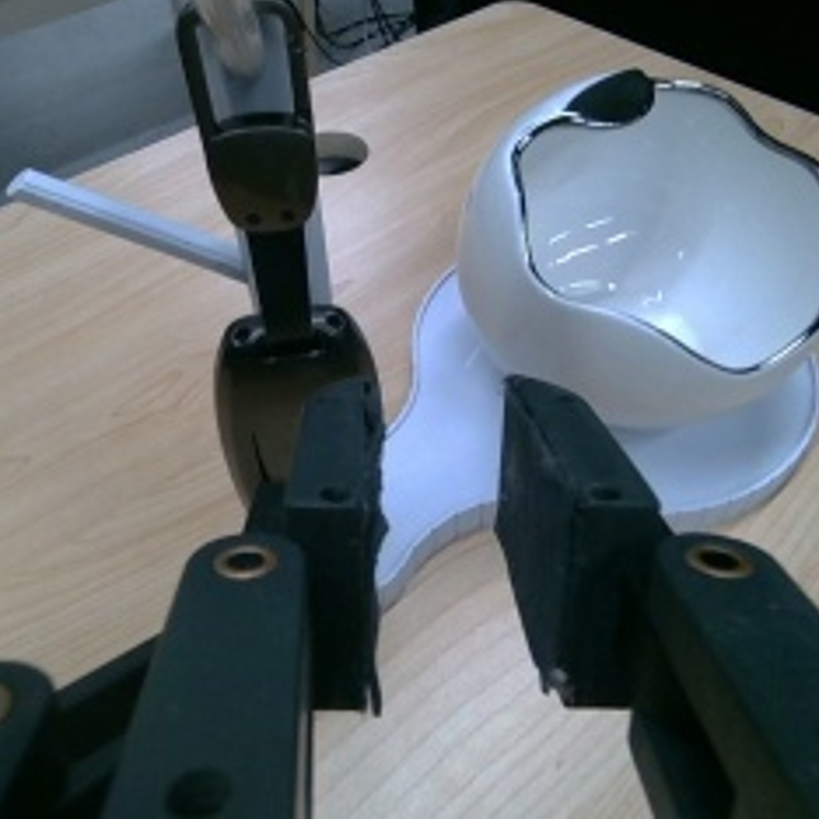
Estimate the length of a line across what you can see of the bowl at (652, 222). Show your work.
Physical span ≈ 12.1 cm
Edge pixels: (485, 165), (818, 337)
Span in the image = sqrt((818 - 485)^2 + (337 - 165)^2) = 375 px
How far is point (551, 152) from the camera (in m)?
0.280
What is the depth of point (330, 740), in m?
0.236
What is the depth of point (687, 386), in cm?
23.8
